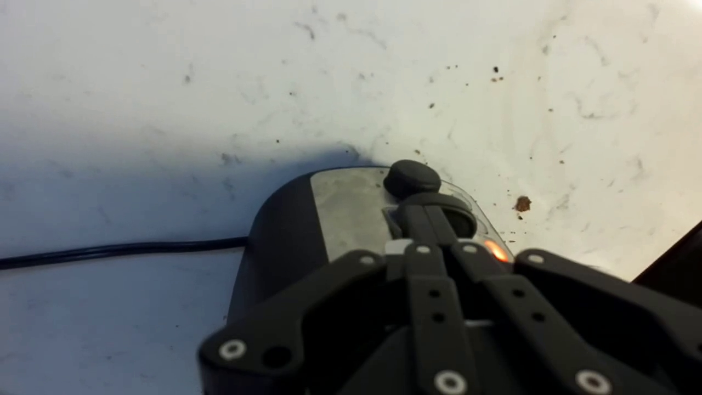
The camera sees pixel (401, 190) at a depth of 8 in.
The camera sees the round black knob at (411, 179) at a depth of 8 in.
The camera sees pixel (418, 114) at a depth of 9 in.
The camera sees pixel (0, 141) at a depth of 8 in.
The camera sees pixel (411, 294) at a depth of 4 in.
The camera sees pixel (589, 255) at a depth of 13 in.
